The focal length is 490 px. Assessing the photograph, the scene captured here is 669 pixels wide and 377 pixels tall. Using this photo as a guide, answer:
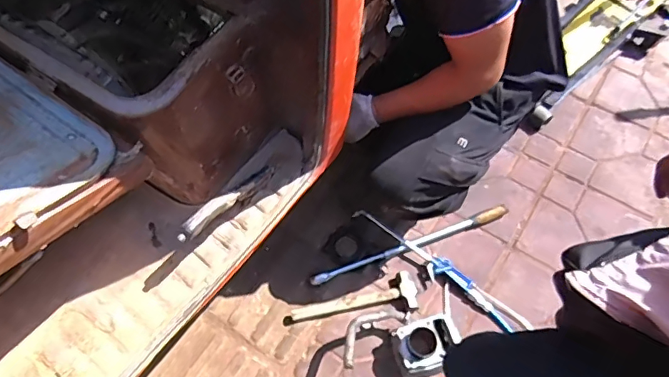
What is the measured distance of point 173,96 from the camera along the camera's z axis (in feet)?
2.354

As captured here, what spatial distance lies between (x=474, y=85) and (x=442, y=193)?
0.233m

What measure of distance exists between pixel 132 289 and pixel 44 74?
392mm

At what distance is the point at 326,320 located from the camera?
126.3cm

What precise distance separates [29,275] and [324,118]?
22.98 inches

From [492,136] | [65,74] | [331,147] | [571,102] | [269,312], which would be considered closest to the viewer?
[65,74]

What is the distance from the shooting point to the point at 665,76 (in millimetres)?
1675

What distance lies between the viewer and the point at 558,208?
1.424 metres

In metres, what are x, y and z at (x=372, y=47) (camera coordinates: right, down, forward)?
(0.090, -0.335, 1.181)

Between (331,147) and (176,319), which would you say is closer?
(176,319)

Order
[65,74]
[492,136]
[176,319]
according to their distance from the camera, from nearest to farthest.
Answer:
[65,74] < [176,319] < [492,136]

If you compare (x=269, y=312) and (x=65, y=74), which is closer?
(x=65, y=74)

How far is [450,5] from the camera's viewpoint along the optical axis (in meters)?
0.844

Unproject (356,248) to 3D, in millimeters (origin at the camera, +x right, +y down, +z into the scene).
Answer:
(60, 166, 1372)

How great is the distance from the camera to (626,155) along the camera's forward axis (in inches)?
59.47

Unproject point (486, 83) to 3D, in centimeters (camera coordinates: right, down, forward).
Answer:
(30.4, -21.0, 99.0)

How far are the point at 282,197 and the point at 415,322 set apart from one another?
1.560ft

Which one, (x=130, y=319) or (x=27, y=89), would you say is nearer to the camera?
(x=27, y=89)

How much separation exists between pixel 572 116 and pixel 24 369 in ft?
5.189

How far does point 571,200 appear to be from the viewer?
1439 mm

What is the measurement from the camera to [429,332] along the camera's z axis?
3.817 ft

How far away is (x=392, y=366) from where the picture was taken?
3.943 feet

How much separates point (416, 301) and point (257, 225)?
1.728 ft
